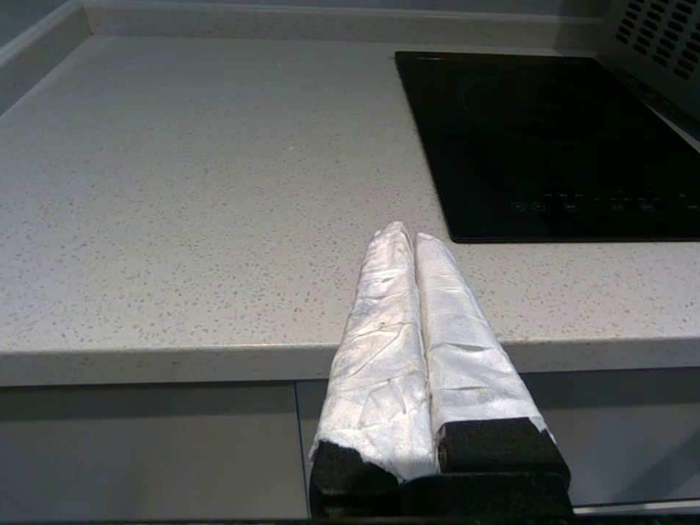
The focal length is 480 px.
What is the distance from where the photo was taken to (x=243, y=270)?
35.1 cm

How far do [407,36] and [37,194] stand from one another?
54.6cm

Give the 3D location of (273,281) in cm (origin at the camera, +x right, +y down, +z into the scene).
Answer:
(-5.5, 1.4, 34.3)

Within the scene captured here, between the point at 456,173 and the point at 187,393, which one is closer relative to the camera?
the point at 187,393

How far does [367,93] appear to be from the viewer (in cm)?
58.6

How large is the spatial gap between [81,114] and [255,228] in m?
0.278

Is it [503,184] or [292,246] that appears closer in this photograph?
[292,246]

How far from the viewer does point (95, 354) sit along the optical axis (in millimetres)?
300

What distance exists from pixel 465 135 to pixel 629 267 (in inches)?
8.73

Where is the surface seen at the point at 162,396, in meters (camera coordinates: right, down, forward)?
(-0.133, 0.095, 0.339)

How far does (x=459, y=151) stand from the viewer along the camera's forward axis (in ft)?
1.592

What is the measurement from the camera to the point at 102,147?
466 millimetres

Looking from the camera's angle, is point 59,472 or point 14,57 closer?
point 59,472

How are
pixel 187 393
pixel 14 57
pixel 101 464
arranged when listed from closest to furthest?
pixel 187 393 < pixel 101 464 < pixel 14 57

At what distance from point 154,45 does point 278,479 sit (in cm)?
58.7

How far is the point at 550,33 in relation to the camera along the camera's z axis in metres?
0.723

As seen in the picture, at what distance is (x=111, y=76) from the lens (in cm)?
58.7

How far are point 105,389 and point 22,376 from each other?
0.049 m

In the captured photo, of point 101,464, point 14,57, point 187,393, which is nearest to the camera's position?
point 187,393

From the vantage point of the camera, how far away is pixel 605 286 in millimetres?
354

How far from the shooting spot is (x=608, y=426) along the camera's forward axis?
1.343 feet

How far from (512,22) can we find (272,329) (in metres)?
0.645

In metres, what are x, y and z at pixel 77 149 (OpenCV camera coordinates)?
(-0.261, -0.109, 0.462)
